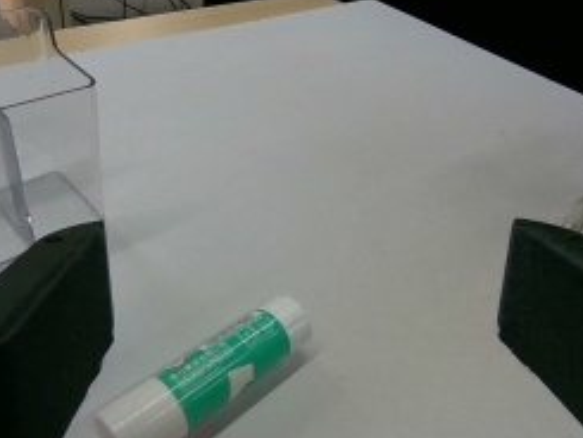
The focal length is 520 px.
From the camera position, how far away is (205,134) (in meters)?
0.373

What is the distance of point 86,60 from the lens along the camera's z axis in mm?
428

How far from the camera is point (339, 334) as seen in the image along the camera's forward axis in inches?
10.14

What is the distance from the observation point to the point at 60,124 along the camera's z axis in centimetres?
23.0

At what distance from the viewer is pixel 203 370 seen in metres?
0.202

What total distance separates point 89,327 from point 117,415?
11.6 cm

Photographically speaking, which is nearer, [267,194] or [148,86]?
[267,194]

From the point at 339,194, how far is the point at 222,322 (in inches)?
5.24

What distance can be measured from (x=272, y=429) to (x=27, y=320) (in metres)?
0.169

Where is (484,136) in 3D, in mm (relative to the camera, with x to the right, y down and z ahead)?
(162, -69, 442)

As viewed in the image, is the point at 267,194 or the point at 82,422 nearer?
the point at 82,422

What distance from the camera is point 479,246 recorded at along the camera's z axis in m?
0.329

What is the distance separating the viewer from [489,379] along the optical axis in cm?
25.3

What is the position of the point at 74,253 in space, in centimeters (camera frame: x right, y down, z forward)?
(-3.4, 0.5, 8.0)

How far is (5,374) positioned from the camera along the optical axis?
2.40 inches

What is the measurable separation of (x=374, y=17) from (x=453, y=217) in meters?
0.372

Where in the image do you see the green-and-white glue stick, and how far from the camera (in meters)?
[203, 398], 0.198 meters

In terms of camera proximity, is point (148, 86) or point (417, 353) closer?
point (417, 353)
